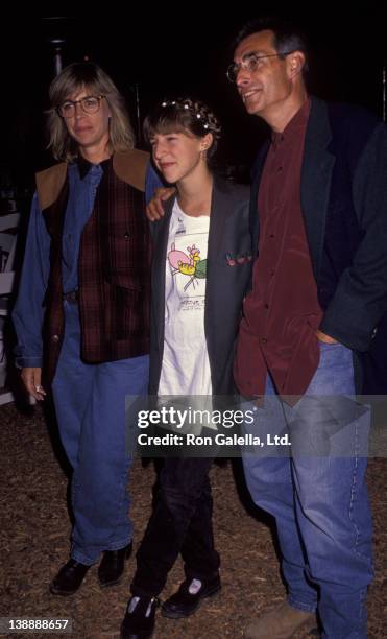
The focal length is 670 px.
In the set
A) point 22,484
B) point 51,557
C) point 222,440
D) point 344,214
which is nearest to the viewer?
point 344,214

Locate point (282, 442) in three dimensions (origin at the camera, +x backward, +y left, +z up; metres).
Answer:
(-2.63, -0.35, -0.48)

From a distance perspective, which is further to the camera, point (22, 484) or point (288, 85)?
point (22, 484)

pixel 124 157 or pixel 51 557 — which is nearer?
pixel 124 157

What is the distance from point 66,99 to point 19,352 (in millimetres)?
1214

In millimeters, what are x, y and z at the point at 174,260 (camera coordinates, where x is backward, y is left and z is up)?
(-2709, 76, 238)

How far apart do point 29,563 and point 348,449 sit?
2043 mm

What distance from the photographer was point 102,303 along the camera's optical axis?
9.65ft

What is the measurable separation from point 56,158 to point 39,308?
72cm

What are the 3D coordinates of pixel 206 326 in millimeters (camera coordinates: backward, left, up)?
(-2664, -50, -27)

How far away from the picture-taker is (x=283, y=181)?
242 cm

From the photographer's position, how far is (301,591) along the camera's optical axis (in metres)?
2.89

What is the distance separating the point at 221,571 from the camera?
3422mm

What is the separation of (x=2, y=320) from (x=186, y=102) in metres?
4.36

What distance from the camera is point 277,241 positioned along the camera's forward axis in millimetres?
2418

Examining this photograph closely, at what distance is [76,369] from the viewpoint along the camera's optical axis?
3074mm

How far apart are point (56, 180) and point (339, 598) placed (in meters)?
2.12

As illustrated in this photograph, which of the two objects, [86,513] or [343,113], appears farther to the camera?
[86,513]

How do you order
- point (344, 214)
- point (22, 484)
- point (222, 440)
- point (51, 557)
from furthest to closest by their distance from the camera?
point (22, 484) > point (51, 557) > point (222, 440) > point (344, 214)

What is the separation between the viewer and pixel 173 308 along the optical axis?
2736 millimetres

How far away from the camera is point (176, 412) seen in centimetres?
280

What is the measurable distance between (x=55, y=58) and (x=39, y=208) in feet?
16.2

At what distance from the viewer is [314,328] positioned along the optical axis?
2357mm
